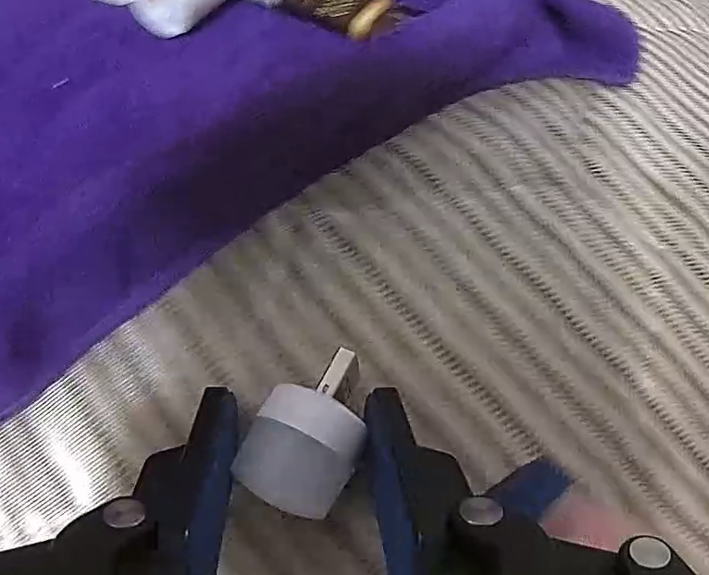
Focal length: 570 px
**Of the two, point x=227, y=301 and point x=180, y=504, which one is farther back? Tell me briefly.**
I'd go with point x=227, y=301.

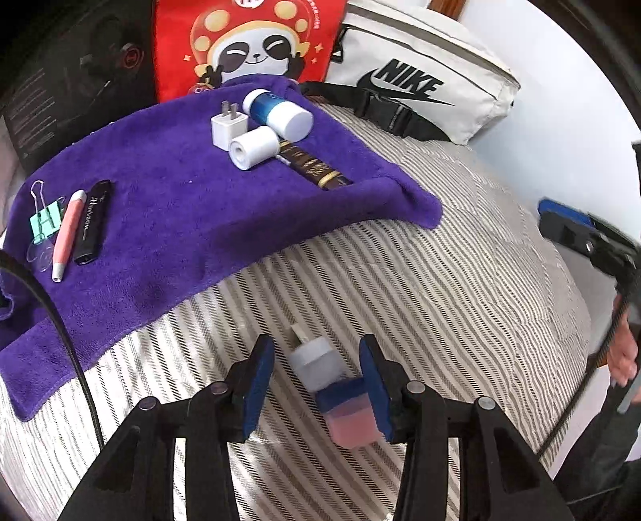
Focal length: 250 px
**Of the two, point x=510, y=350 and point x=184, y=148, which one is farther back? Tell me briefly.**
I'd go with point x=184, y=148.

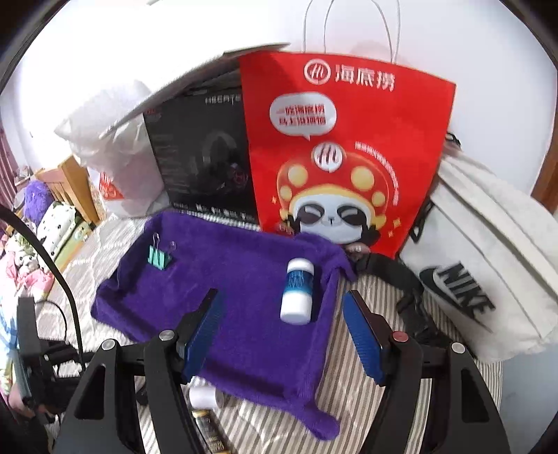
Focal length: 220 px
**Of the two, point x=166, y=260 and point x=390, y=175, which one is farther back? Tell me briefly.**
I'd go with point x=166, y=260.

